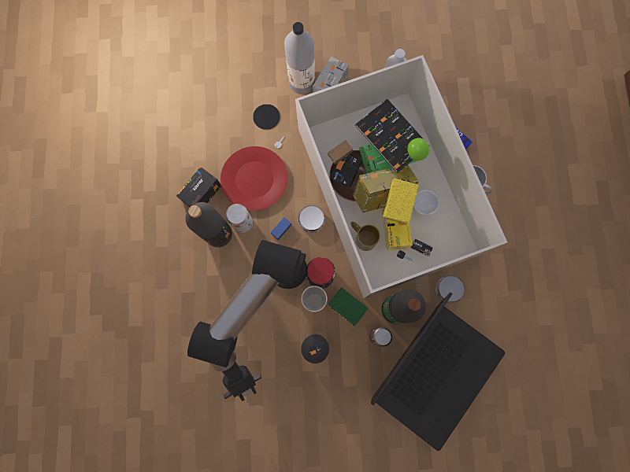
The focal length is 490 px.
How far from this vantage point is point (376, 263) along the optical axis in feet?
5.052

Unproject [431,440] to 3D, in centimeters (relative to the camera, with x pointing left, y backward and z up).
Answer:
(-34.1, -143.1, -60.3)

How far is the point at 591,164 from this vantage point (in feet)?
5.244

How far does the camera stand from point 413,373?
1466 millimetres

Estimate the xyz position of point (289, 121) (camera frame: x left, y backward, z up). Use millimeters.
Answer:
(86, -1636, 385)

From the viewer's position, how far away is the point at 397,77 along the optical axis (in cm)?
150.4

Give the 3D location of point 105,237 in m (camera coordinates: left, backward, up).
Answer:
(0.675, -1.567, -0.004)

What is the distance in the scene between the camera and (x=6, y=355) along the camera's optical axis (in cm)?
149.9

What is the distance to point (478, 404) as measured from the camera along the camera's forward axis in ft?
4.790

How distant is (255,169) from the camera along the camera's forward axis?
160.1cm

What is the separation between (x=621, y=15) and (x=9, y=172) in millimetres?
2156

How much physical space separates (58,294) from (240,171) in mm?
692

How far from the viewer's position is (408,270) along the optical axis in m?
1.535

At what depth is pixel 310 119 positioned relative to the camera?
1568mm

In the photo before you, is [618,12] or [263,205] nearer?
[263,205]

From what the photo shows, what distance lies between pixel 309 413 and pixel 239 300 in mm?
493

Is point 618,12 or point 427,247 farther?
point 618,12

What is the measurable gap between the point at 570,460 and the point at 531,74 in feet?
4.047

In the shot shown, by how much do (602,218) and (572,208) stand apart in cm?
9.6

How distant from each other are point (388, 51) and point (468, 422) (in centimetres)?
123.2
